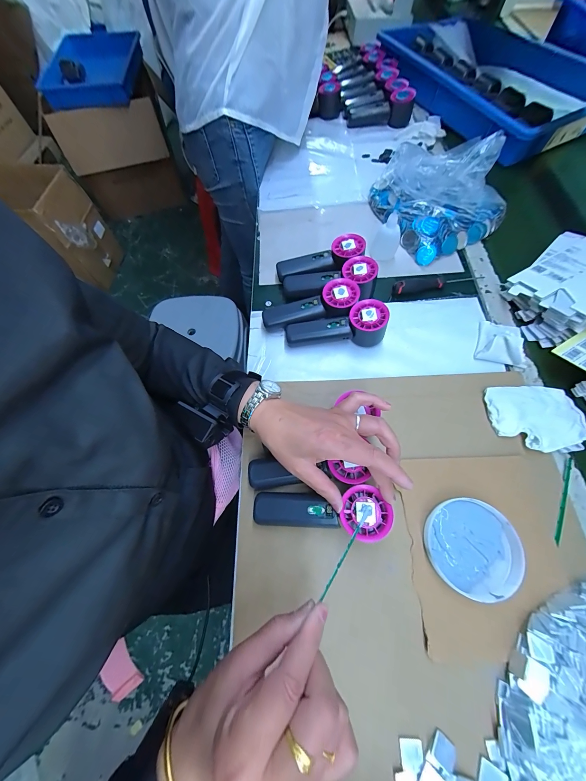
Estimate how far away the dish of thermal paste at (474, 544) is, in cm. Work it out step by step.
Edge pixels: (473, 498), (473, 601)
Physical size ≈ 12.0 cm
Size in pixels = 601 − 498 = 103 px
Focal length ≈ 270 px
Distance = focal length × physical size ÷ size in pixels = 270 × 12.0 ÷ 103 = 31.5 cm
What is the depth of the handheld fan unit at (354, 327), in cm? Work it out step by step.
Edge pixels: (287, 326), (387, 325)
Physical size ≈ 15.7 cm
Size in pixels = √((387 − 287)² + (326 − 325)²) = 100 px
Distance = focal length × physical size ÷ size in pixels = 270 × 15.7 ÷ 100 = 42.4 cm
